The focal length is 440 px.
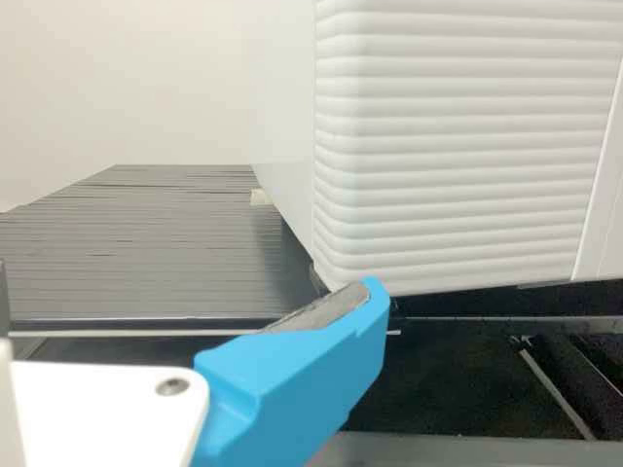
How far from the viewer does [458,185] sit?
0.14m
